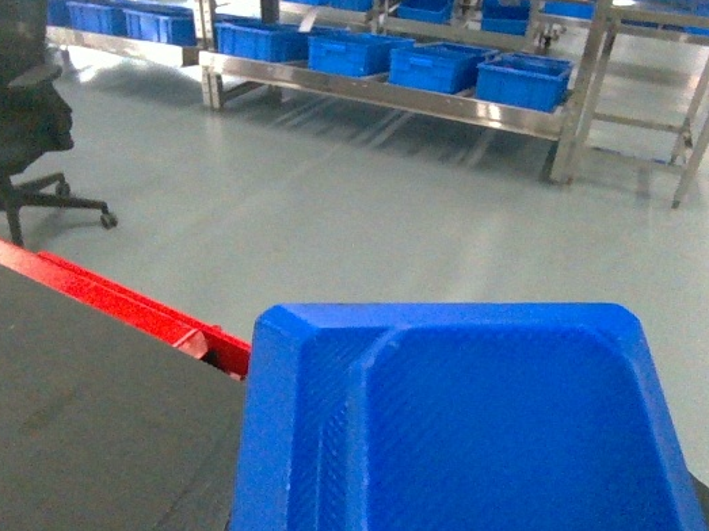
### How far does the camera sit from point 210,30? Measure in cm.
289.4 cm

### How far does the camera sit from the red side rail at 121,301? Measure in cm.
52.0 cm

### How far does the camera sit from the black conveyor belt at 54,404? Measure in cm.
41.3 cm

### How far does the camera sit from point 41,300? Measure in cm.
51.3 cm

